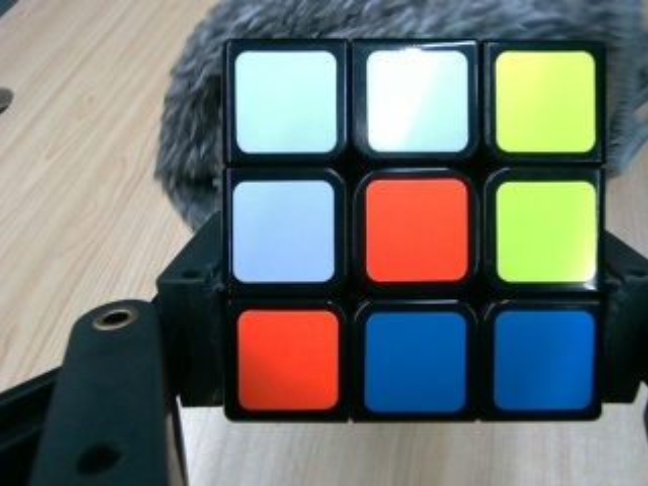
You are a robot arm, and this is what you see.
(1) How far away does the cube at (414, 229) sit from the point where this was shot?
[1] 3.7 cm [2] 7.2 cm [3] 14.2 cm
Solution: 2
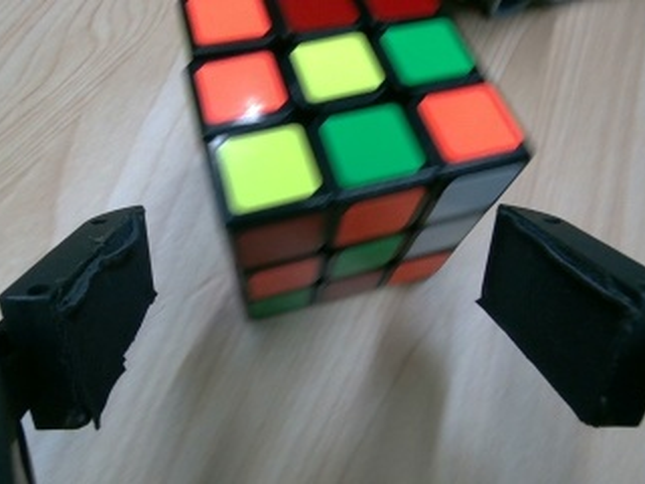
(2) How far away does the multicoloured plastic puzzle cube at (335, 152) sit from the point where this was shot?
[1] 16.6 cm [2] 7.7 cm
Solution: 2
